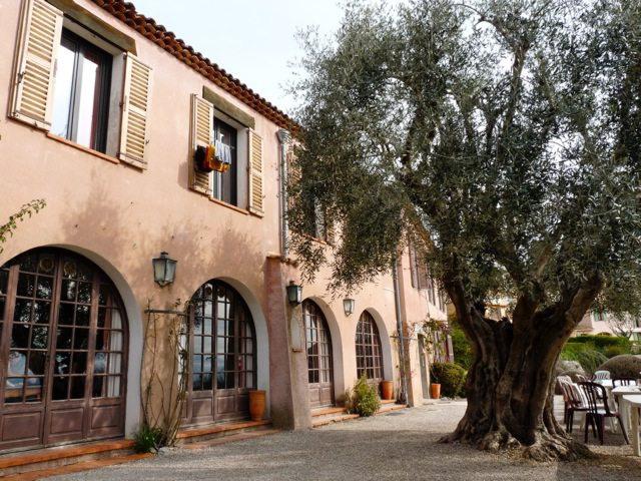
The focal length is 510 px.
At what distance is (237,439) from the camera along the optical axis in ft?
26.9

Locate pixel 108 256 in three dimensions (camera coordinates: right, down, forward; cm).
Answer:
(-289, 21, 700)

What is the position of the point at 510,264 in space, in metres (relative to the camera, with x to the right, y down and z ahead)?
(2.31, 0.29, 6.24)

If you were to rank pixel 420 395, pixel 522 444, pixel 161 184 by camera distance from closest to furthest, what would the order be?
pixel 522 444 < pixel 161 184 < pixel 420 395

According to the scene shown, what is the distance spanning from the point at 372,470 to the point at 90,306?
14.0ft

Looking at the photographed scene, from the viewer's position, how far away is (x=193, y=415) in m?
8.27

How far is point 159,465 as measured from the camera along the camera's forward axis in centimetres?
629

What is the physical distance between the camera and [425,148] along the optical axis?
6812 millimetres

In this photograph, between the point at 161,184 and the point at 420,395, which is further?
the point at 420,395

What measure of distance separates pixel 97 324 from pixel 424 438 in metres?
5.27

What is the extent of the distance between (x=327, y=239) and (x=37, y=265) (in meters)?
5.00

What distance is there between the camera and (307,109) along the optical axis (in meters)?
8.27

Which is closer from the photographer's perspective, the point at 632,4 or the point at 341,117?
the point at 632,4

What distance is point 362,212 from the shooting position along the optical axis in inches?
273

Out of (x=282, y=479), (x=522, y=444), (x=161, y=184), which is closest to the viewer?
(x=282, y=479)

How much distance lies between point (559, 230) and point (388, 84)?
10.5 feet

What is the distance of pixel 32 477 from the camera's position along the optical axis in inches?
215

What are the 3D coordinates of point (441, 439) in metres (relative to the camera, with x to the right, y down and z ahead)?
(1.81, 2.98, 7.68)

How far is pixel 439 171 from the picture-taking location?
6.50 m

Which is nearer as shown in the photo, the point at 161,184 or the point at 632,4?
the point at 632,4

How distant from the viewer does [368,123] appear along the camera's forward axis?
284 inches

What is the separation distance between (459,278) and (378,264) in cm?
134

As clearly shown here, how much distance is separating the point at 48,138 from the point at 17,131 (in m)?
0.39
